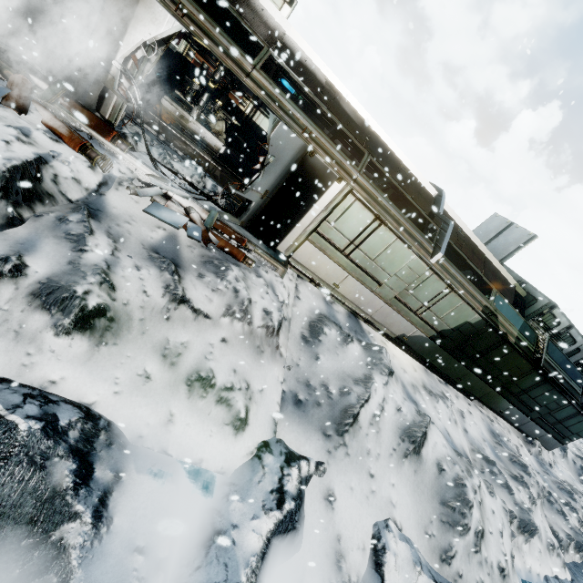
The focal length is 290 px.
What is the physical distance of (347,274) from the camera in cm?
919

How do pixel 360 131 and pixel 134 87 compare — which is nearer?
pixel 134 87

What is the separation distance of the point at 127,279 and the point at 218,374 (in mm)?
2104

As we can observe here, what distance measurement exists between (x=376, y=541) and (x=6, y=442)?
5931mm

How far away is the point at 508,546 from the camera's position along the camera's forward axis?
7.52 m

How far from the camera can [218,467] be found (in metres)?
4.47

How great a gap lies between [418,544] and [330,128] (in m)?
14.8

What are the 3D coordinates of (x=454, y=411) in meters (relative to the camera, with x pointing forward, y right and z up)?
(10.91, 6.09, -4.48)

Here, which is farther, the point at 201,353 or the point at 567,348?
the point at 567,348

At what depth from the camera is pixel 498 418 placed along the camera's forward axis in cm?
1422

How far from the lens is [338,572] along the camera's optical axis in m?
4.59

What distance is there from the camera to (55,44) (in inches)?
243

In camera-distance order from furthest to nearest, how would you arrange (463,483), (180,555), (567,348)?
(567,348)
(463,483)
(180,555)

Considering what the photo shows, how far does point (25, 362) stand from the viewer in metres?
3.60

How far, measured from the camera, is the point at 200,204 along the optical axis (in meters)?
7.34

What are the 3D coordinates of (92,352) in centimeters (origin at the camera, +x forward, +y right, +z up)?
(404, -276, -84)

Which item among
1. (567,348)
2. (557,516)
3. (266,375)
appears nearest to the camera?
(266,375)

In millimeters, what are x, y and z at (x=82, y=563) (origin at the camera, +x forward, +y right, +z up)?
(2871, -2059, -2678)

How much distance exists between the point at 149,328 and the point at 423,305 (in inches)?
338

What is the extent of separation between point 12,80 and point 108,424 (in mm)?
6608

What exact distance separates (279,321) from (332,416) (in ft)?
7.74

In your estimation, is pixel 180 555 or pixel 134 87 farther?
pixel 134 87

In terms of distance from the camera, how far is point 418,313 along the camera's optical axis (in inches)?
399
